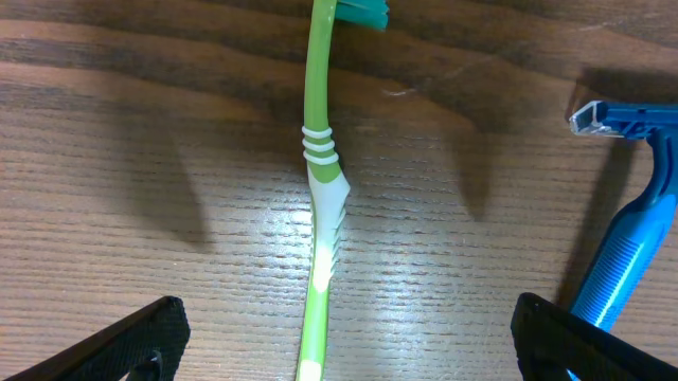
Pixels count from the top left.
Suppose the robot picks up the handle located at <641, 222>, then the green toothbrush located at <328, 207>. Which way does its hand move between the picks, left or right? left
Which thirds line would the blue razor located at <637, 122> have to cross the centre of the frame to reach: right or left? left
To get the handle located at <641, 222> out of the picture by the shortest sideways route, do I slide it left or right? right
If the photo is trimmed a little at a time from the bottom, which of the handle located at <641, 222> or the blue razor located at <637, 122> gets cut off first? the handle
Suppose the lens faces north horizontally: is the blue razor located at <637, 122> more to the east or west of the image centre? east
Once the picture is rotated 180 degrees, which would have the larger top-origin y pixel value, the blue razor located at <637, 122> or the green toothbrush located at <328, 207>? the blue razor
